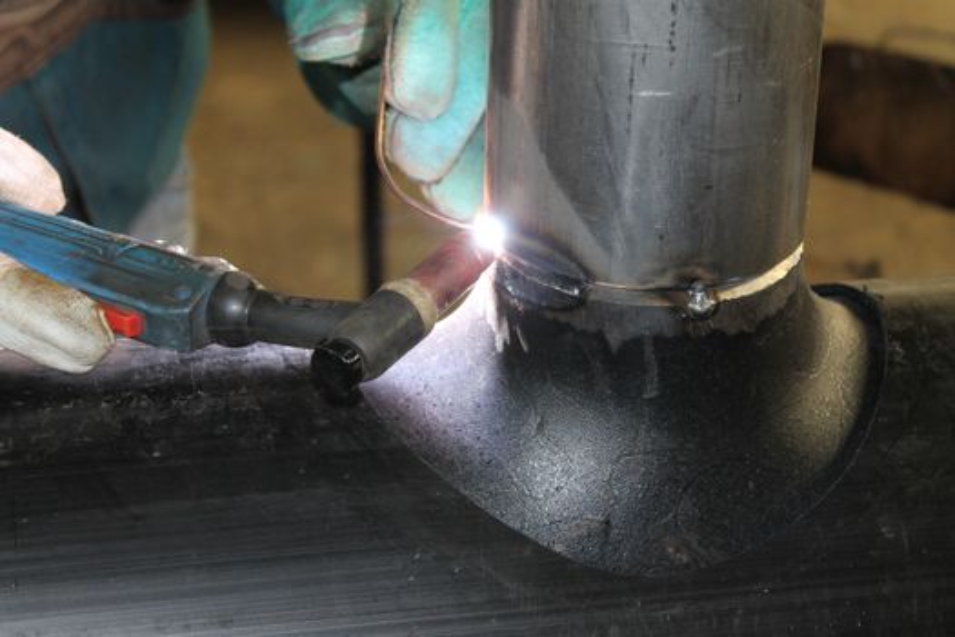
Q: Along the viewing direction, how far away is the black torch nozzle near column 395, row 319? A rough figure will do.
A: 79 cm
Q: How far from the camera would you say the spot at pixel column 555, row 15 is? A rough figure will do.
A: 77 cm
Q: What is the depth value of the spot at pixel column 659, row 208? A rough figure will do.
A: 78 cm
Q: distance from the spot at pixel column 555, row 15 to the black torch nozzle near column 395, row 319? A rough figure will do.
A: 13 cm
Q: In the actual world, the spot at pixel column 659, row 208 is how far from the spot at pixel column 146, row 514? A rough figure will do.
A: 23 cm
